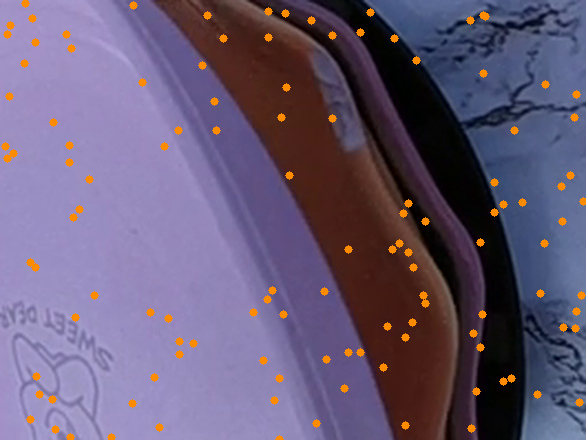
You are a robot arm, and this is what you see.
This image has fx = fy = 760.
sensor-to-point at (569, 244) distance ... 17.0 cm
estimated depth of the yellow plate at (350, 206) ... 11.7 cm
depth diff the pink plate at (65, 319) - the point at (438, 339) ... 2.9 cm
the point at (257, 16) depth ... 12.9 cm
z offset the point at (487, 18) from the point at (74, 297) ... 3.2 cm
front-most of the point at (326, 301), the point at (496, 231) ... The point at (326, 301)
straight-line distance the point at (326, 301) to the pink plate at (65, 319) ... 8.9 cm
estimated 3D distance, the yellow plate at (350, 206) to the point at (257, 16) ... 3.8 cm
